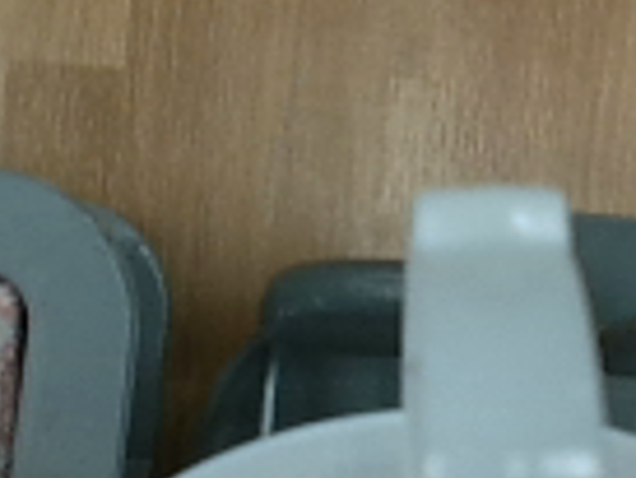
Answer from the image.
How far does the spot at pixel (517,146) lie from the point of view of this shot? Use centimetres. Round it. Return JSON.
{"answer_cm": 35}
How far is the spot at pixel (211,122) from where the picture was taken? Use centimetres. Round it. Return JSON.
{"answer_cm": 34}
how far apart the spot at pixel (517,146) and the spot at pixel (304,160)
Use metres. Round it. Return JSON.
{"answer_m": 0.05}
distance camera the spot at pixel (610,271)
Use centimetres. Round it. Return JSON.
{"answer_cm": 33}
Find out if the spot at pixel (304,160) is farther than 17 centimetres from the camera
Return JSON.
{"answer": true}
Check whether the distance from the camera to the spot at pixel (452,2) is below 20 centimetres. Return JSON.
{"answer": false}
